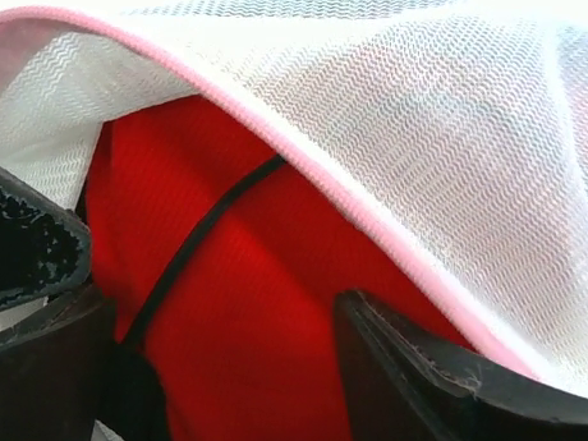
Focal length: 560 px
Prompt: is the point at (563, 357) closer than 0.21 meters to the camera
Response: yes

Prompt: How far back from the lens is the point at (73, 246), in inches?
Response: I'd say 3.9 inches.

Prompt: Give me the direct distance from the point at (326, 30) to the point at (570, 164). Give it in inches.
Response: The distance is about 2.7 inches.

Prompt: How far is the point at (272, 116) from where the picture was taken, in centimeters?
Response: That's 11.1 centimeters.

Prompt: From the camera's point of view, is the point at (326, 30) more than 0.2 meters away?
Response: no

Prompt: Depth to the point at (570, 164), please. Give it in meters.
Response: Close to 0.143 meters.

